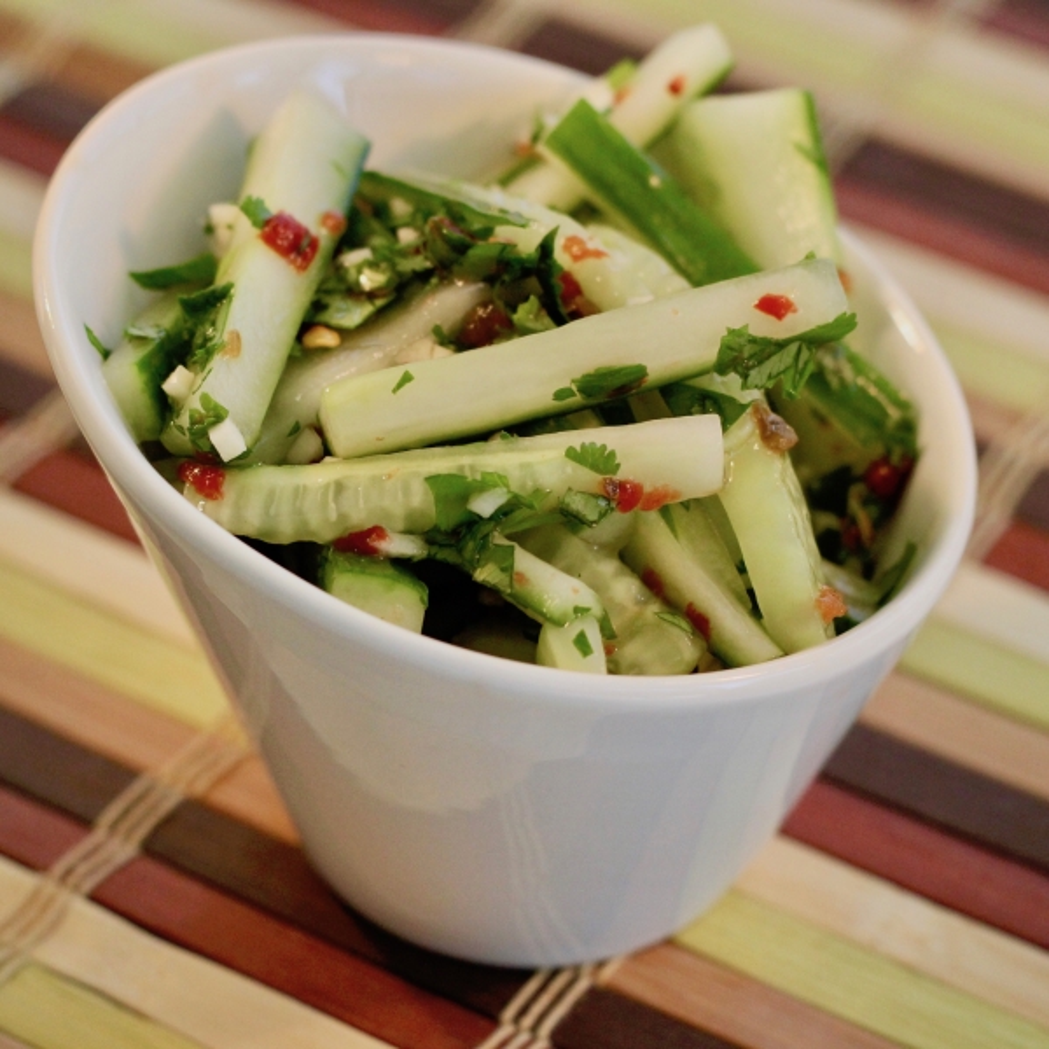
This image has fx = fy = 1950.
Tell me if point x=411, y=147 is beyond 10 cm from the camera.
1. No 2. Yes
2. Yes

Tell me if the cucumber slice at x=567, y=359 is beyond 60 cm from the camera.
1. Yes 2. No
2. No

Tell me if the cucumber salad is beyond 10 cm from the camera.
1. No 2. Yes
2. Yes

Tell me if the cilantro leaf at x=777, y=355 is beyond 30 cm from the camera.
1. Yes 2. No
2. No

Tell me if point x=65, y=458 is beyond 41 cm from the camera.
1. No 2. Yes
1. No

Tell me if point x=98, y=210 is beyond 10 cm from the camera.
1. Yes 2. No
1. Yes

